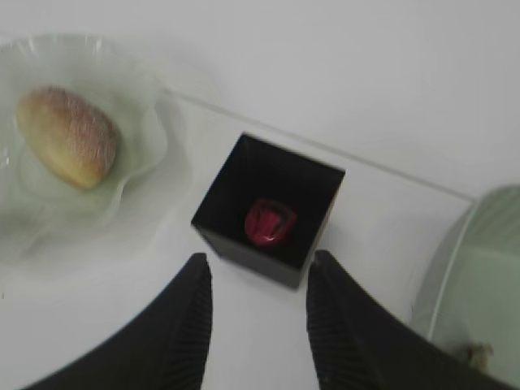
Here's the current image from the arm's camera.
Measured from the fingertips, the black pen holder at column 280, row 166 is 15.9 cm away.
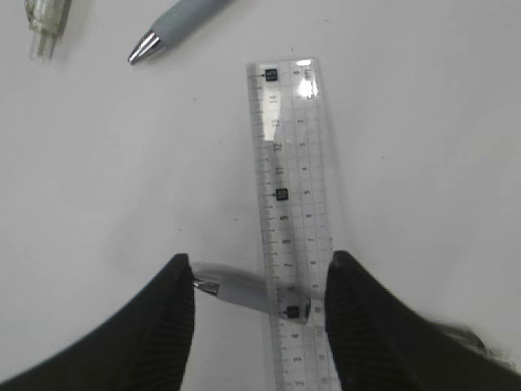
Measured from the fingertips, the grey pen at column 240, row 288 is 5.9 cm away.
